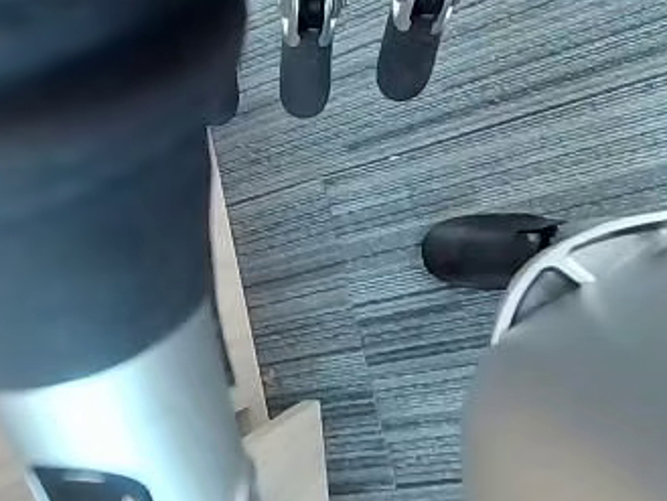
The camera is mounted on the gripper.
1. I need to know if the spot at (126, 479) is closer than 8 cm to the camera. Write 1 for yes and 0 for no.
1
2. 10 cm: is the spot at (319, 74) farther than that from the camera? Write 1 for yes and 0 for no.
1
3. Is the spot at (13, 412) at less than 10 cm from the camera? Write 1 for yes and 0 for no.
1
4. what depth is the spot at (386, 325) at
The spot at (386, 325) sits 63.4 cm from the camera.
5. So how far away from us is the spot at (250, 323) in this picture?
The spot at (250, 323) has a depth from the camera of 67.1 cm.
